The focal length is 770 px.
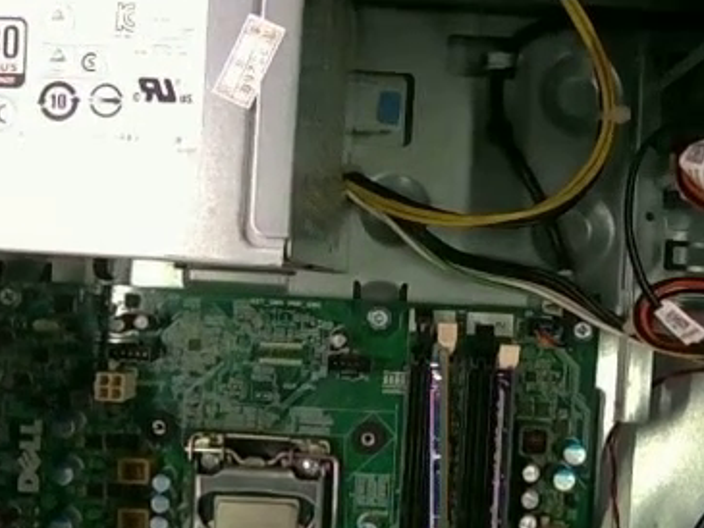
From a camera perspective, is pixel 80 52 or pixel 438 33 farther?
pixel 438 33

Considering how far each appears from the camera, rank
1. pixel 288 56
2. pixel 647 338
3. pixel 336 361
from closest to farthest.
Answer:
pixel 288 56 → pixel 647 338 → pixel 336 361

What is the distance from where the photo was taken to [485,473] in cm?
25.7

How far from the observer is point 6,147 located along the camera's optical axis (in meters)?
0.135

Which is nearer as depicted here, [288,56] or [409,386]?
[288,56]

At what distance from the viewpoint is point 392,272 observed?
0.281 metres

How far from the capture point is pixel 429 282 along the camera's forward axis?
279mm

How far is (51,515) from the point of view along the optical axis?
276mm

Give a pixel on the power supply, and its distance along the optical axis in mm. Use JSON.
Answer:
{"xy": [12, 22], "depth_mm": 135}

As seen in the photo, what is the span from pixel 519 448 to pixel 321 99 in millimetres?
149

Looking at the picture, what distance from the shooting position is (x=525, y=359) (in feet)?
0.882

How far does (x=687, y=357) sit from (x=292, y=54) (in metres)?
0.191

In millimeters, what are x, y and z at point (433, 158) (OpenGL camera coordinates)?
(30, 38, -282)

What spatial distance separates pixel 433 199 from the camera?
0.281 metres

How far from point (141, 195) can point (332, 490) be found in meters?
0.164

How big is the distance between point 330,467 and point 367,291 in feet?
0.211

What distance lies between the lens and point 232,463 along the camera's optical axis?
0.270 metres

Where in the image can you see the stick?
(431, 463)

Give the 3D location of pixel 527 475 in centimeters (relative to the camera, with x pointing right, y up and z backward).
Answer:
(6.0, -7.2, -25.5)
